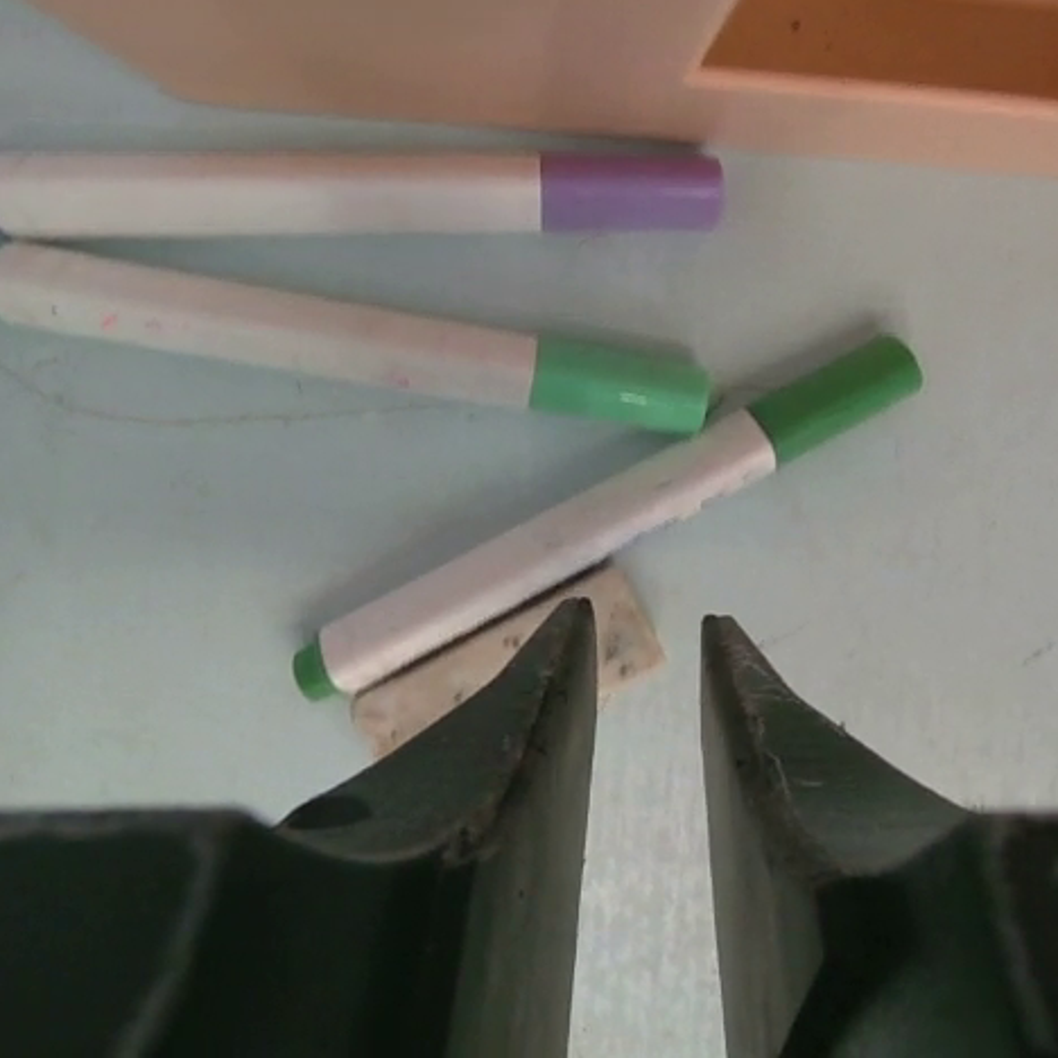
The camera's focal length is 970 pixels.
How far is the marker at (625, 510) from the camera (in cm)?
17.1
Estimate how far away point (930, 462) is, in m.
0.185
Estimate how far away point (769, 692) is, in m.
0.108
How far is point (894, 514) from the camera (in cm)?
18.6
